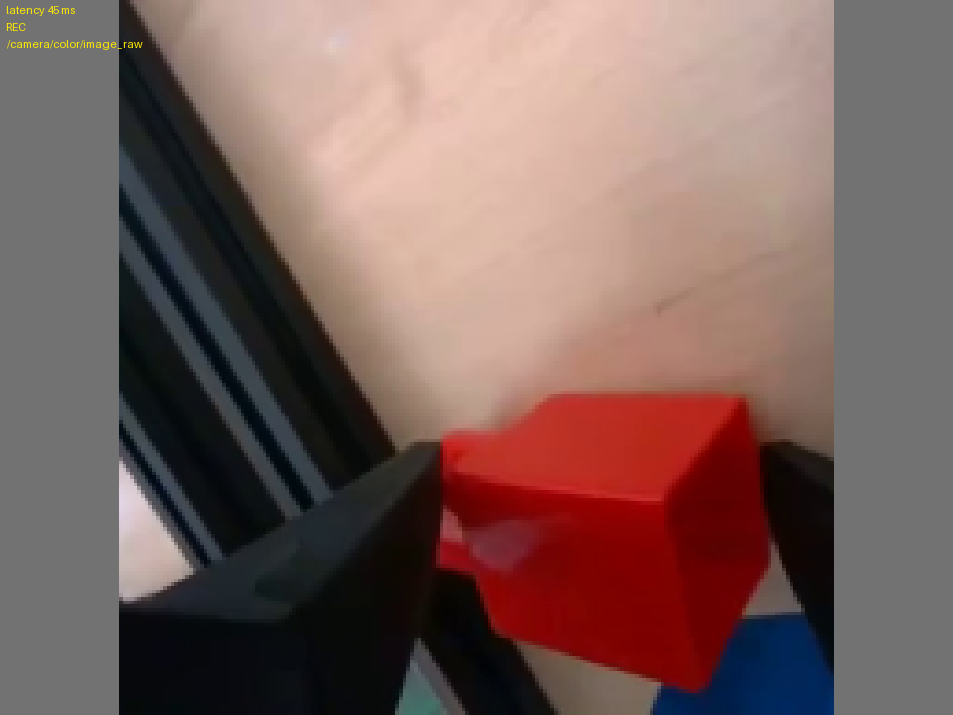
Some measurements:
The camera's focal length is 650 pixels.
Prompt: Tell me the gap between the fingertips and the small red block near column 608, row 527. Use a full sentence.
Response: The distance from the fingertips to the small red block near column 608, row 527 is 1.1 in.

